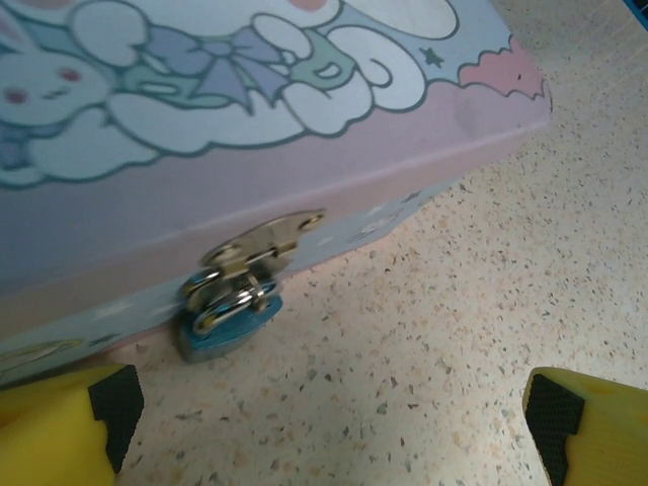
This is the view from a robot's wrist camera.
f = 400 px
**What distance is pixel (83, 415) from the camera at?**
3.0 in.

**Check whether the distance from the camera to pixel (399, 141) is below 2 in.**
No.

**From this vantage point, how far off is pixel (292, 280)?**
5.2 in.

